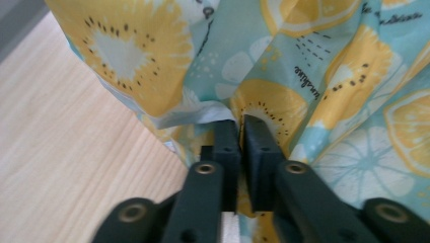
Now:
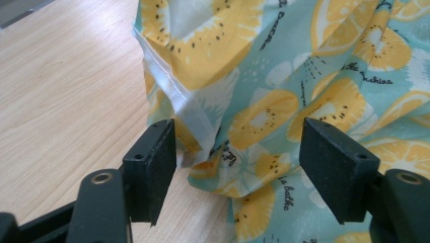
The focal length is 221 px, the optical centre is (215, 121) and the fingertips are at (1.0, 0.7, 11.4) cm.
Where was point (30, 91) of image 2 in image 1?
[23, 132]
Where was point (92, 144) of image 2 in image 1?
[88, 174]
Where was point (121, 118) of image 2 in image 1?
[110, 140]
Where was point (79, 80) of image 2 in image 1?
[65, 108]
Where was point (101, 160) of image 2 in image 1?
[99, 189]
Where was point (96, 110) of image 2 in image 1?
[86, 137]
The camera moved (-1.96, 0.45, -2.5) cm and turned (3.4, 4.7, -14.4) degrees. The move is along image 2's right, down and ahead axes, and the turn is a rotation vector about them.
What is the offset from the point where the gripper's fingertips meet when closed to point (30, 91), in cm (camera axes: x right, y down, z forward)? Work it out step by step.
In image 1: (23, 132)
Lens distortion: small
With the camera's turn undone = (23, 132) rotated by (-3.4, -4.7, 14.4) degrees = (-9, 92)
Disparity in x = -9 - 30 = -39 px
Pixels from centre = -9 - 215 = -224 px
Depth = (focal length · move right - pixels from centre · move ahead) / disparity = (221 · (-1.96) - (-224) · (-2.5)) / (-39) = (-433.16 - 560) / (-39) = -993.16 / (-39) = 25.5 cm
Right of the camera ≈ -21.5 cm
Down from the camera ≈ -3.5 cm
From the fingertips = (right, down, depth) - fingertips = (-21.5, -3.5, 25.5) - (1.0, 0.7, 11.4) = (-22.5, -4.2, 14.1) cm
Is that point where the fingertips would close? no
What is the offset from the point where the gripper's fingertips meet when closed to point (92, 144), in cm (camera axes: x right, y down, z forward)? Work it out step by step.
In image 1: (88, 174)
Lens distortion: small
With the camera's turn undone = (88, 174) rotated by (-3.4, -4.7, 14.4) degrees = (49, 153)
Disparity in x = 49 - 92 = -43 px
Pixels from centre = 49 - 215 = -166 px
Depth = (focal length · move right - pixels from centre · move ahead) / disparity = (221 · (-1.96) - (-166) · (-2.5)) / (-43) = (-433.16 - 415) / (-43) = -848.16 / (-43) = 19.7 cm
Right of the camera = (x - centre x) · depth / focal length = (92 - 215) · 19.7 / 221 = -11.0 cm
Down from the camera = (y - centre y) · depth / focal length = (144 - 121) · 19.7 / 221 = 2.1 cm
From the fingertips = (right, down, depth) - fingertips = (-11.0, 2.1, 19.7) - (1.0, 0.7, 11.4) = (-12.0, 1.4, 8.3) cm
Is that point where the fingertips would close? no
